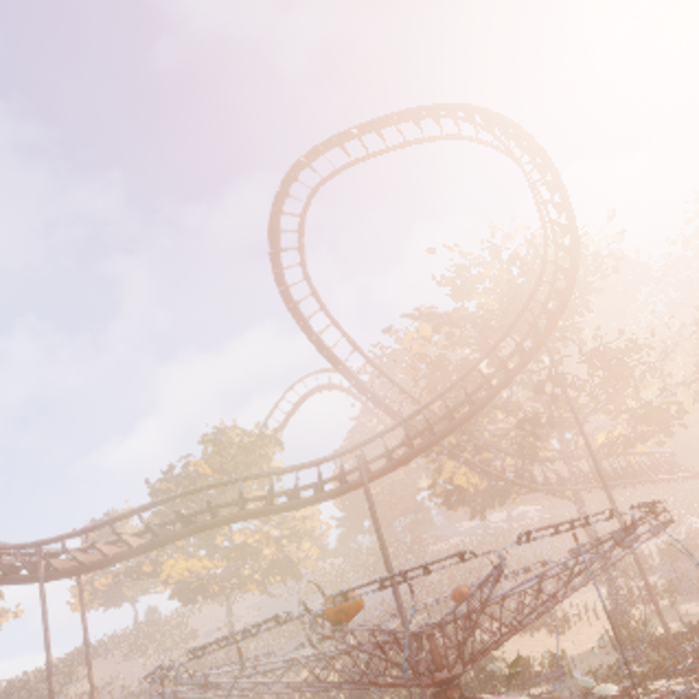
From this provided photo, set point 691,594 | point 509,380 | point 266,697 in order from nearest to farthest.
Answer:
point 509,380 < point 691,594 < point 266,697

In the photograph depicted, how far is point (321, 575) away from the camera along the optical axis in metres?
74.5

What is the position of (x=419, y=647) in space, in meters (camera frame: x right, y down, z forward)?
(1.31, 5.29, 12.50)

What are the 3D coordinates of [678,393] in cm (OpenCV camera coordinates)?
(1635, 218, 3319)

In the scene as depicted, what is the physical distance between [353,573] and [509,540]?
16.5 meters

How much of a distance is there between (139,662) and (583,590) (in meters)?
38.5

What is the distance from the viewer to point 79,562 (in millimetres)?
23614

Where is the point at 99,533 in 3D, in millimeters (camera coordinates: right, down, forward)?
(-22587, 16977, 67873)

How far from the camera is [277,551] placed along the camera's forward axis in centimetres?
4504

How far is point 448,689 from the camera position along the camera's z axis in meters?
12.7

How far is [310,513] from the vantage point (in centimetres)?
4665

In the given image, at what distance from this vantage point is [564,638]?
3267 centimetres

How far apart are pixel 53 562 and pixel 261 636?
1425 inches

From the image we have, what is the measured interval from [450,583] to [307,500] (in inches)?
1356

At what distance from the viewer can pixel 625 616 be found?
31.6 metres

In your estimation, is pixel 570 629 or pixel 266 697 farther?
pixel 266 697

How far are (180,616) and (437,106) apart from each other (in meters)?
58.4

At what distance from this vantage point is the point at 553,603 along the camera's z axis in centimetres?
1382

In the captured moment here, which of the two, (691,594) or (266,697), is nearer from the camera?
(691,594)

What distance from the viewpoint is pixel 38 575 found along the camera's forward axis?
2303 centimetres

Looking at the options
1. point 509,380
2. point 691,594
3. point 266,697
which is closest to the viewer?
point 509,380

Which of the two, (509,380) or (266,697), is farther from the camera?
(266,697)

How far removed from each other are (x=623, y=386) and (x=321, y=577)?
5313cm
